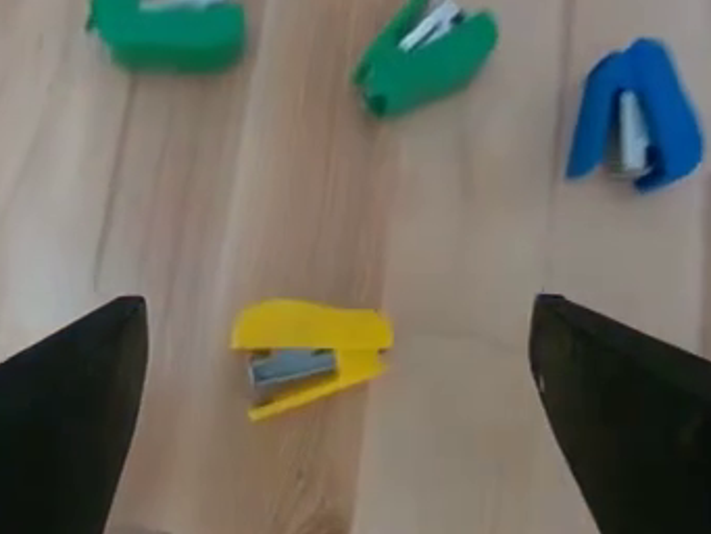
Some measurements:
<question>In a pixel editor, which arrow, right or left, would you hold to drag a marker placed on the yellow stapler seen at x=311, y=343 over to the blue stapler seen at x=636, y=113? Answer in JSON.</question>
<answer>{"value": "right"}</answer>
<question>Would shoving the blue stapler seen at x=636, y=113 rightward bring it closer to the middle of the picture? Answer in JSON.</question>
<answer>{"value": "no"}</answer>
